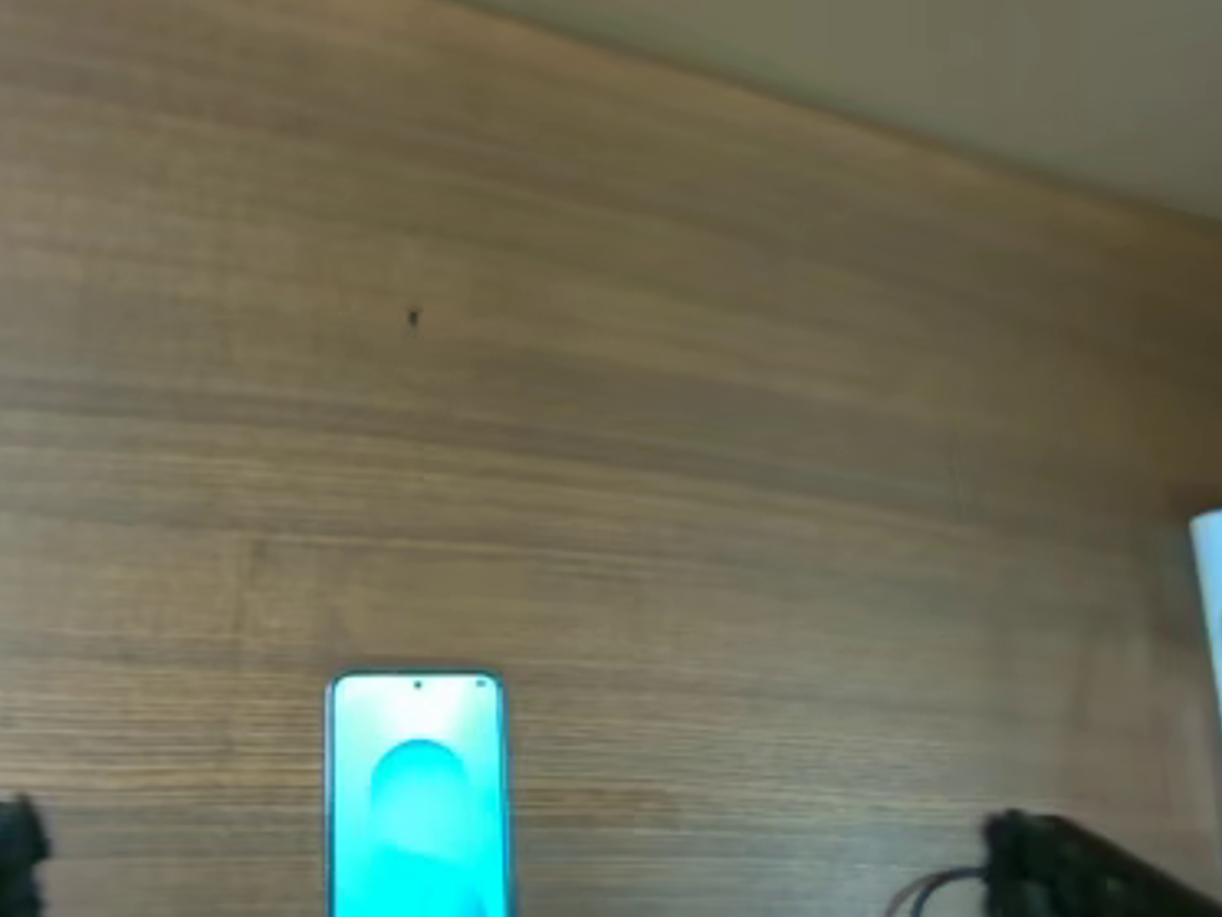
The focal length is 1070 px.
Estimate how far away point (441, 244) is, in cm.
48.5
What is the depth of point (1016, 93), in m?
0.592
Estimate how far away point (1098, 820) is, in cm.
52.8
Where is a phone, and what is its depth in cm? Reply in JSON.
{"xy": [415, 724], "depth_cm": 41.3}
